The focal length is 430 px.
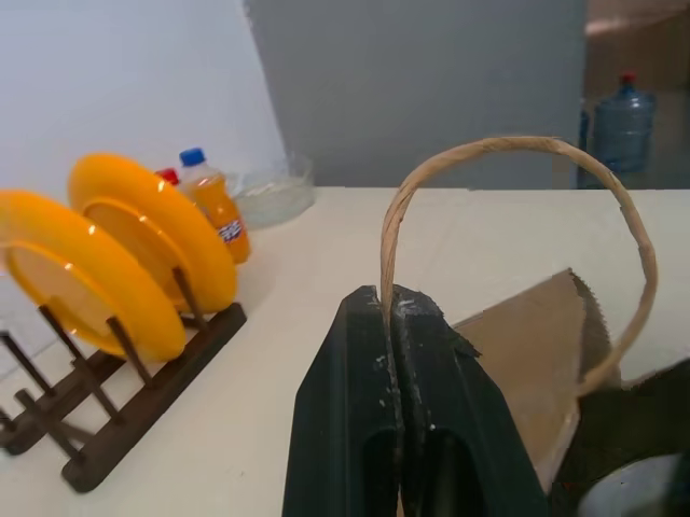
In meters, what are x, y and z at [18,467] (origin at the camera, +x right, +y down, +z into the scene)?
(-0.268, 0.171, 0.347)

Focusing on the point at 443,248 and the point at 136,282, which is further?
the point at 443,248

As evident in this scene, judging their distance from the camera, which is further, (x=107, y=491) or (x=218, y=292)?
(x=218, y=292)

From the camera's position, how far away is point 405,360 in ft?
0.220

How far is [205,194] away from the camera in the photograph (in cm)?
50.0

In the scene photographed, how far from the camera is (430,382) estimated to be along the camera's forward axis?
0.062 m

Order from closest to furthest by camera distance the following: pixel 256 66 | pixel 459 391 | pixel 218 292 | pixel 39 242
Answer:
pixel 459 391 < pixel 39 242 < pixel 218 292 < pixel 256 66

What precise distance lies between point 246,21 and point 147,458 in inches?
26.83

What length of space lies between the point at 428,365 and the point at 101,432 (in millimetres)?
362

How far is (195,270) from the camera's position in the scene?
0.379 meters

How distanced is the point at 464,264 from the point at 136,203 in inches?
12.71

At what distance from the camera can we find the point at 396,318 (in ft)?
0.254

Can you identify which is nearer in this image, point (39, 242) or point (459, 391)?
point (459, 391)

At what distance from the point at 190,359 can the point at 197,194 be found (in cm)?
20.3

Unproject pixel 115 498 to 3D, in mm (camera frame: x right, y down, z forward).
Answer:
(-164, 171, 303)

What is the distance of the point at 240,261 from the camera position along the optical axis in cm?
55.9

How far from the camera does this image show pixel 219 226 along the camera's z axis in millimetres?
514

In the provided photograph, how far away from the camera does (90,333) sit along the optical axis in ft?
1.280

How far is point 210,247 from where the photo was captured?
14.40 inches

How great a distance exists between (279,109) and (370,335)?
78.2 cm

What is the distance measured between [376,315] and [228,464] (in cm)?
28.1

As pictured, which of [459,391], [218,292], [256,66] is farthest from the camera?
[256,66]

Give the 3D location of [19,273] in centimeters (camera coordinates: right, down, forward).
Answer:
(-27.8, 0.9, 36.0)
